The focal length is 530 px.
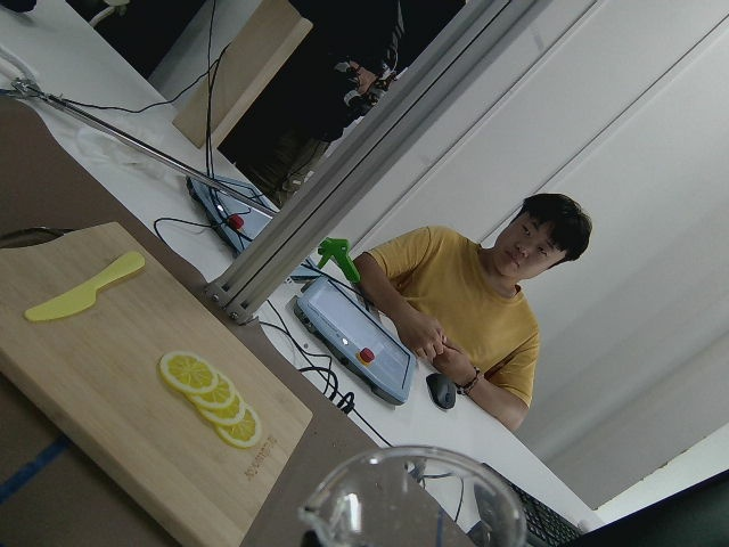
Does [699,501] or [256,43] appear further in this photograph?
[256,43]

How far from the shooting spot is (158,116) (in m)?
1.232

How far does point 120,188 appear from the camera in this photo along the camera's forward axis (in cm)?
90.0

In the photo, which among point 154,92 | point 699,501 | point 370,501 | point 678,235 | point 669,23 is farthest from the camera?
point 678,235

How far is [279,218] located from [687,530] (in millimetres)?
714

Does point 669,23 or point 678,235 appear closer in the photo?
point 669,23

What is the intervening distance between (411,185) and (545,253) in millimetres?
1143

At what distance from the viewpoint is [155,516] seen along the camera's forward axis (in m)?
0.409

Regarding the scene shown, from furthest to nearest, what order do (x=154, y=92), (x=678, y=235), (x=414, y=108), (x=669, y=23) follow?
(x=678, y=235)
(x=669, y=23)
(x=154, y=92)
(x=414, y=108)

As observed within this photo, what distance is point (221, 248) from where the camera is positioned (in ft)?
3.282

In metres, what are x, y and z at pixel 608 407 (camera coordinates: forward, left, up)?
(2.337, -1.079, -0.603)

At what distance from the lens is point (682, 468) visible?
6.439 ft

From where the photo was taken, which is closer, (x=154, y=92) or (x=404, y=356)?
(x=404, y=356)

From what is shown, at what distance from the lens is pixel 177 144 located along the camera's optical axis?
1.196 m

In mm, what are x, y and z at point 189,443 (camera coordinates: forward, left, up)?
(467, 156, -153)

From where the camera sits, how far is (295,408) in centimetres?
61.1

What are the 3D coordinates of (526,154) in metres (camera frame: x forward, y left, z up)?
(2.381, -0.727, 0.530)

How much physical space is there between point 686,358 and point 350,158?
7.139 ft

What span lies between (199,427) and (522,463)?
1.057m

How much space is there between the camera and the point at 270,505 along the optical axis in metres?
0.507

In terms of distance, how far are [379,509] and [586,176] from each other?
239.4cm

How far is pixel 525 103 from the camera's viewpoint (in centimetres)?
232.0

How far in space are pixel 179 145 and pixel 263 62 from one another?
270mm
